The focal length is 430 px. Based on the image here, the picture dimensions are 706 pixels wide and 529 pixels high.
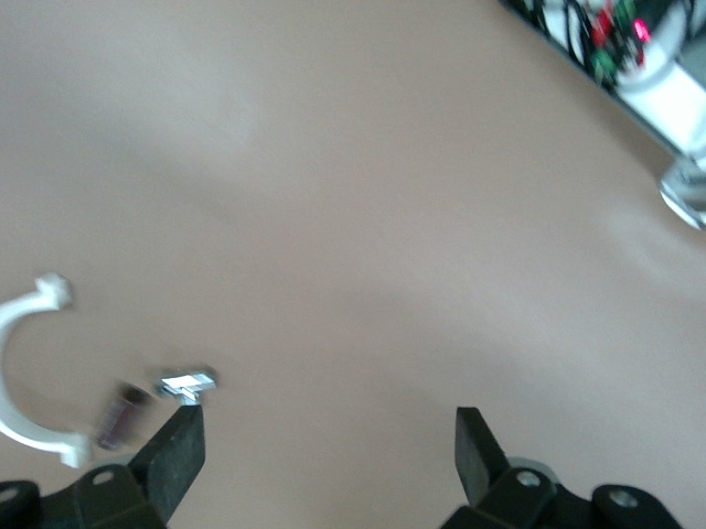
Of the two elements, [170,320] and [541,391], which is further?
[541,391]

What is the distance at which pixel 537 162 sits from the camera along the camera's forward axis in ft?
1.479

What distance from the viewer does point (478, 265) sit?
1.519 feet

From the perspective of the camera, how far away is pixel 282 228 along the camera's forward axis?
17.54 inches

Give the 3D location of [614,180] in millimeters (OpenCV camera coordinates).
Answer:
(279, -96, 458)

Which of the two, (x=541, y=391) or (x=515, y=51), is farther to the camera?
(x=541, y=391)

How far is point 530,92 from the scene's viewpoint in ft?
1.443

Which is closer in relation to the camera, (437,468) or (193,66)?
(193,66)

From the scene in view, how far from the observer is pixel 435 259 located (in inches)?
18.09

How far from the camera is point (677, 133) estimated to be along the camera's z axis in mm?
428

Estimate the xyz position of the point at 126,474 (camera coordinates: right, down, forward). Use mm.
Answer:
(-60, 54, 111)

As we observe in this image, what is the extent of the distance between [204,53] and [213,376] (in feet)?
1.088

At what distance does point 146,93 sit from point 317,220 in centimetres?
21.0

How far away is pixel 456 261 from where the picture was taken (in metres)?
0.461

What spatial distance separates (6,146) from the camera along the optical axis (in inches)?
16.49

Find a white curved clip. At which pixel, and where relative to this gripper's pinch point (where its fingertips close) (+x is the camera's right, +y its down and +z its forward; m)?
(34,434), offset (-0.329, 0.113, 0.283)

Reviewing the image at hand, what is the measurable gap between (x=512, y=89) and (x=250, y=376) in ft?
1.347

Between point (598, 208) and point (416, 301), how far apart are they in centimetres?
22.2
